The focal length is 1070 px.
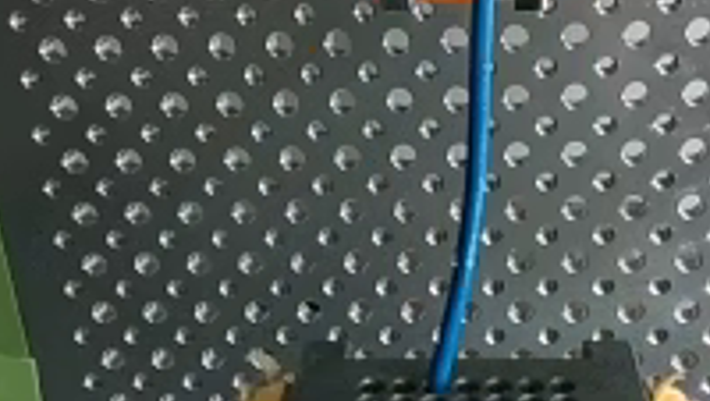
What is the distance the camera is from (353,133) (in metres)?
0.377

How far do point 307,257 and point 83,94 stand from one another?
96 mm

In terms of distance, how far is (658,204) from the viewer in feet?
1.201

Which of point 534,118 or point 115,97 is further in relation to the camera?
point 115,97

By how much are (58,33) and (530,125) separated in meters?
0.165

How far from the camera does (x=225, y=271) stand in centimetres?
40.3

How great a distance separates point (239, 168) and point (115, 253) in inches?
2.40

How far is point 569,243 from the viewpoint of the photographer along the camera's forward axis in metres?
0.376

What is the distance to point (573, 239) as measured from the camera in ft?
1.233

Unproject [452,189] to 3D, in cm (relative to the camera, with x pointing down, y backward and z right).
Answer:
(-0.4, -37.7, 3.4)

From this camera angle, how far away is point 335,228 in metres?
0.390

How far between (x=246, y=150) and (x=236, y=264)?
4.5cm

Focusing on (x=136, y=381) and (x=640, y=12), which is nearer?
(x=640, y=12)

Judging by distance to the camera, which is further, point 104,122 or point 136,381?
point 136,381

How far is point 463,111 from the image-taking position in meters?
0.367

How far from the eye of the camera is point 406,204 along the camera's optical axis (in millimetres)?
382

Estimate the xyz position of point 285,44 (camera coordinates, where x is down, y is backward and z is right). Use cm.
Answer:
(-5.3, -37.1, -2.3)

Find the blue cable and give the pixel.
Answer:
[477,182]
